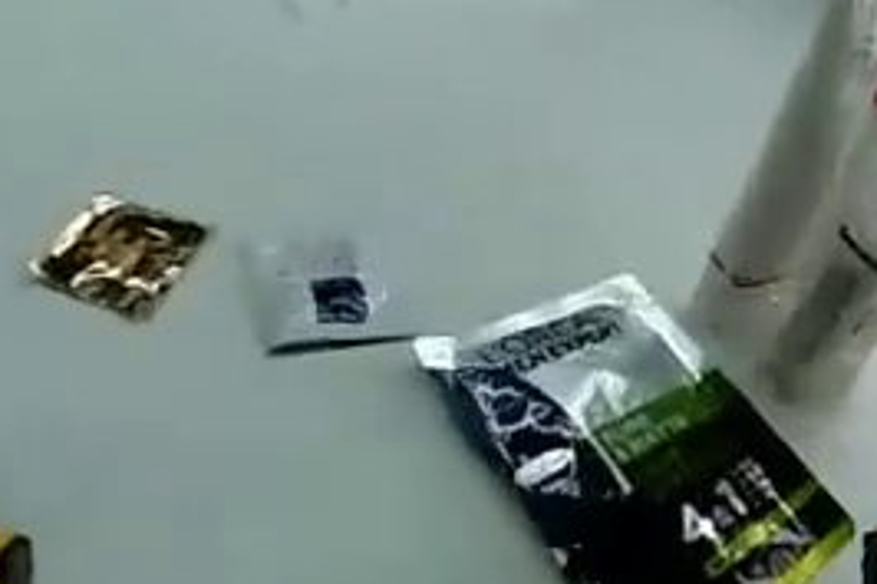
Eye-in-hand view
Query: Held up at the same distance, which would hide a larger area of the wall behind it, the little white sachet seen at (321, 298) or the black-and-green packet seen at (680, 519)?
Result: The black-and-green packet
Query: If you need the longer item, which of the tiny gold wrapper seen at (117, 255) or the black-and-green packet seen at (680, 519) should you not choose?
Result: The tiny gold wrapper
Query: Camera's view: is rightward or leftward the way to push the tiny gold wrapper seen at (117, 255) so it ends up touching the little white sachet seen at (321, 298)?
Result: Rightward
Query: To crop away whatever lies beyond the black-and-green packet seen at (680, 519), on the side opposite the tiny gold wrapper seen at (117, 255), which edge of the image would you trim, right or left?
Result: Right
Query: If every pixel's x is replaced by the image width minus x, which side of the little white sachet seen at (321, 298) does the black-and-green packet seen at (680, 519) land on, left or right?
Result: Left
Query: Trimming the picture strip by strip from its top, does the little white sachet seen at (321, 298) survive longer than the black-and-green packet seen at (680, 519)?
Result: No
